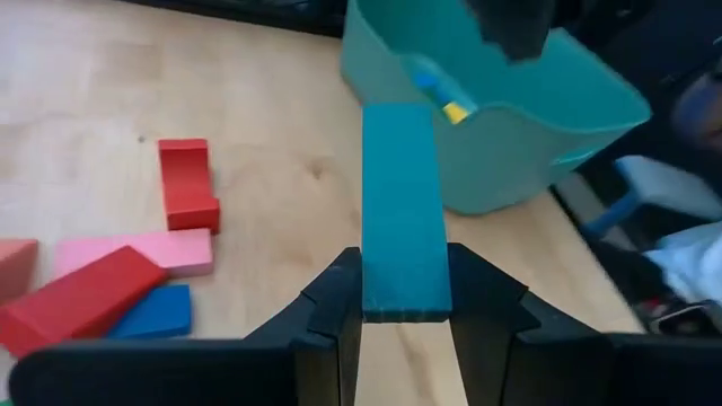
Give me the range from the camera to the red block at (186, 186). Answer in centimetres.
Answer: 23.5 centimetres
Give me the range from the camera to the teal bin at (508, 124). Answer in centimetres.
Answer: 23.7 centimetres
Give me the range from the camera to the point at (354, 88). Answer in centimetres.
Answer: 37.7 centimetres
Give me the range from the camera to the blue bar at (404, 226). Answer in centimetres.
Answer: 10.5 centimetres
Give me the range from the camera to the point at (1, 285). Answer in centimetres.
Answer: 16.6 centimetres
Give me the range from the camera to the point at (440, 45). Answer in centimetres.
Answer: 46.6 centimetres
